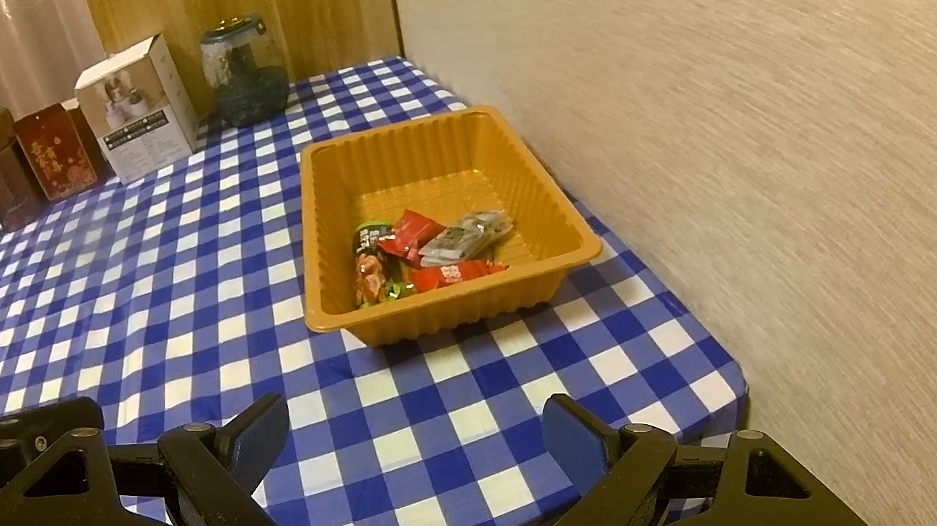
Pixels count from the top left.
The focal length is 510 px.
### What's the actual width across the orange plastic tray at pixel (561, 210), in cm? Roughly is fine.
about 21 cm

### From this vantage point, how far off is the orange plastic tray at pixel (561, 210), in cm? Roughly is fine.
about 39 cm

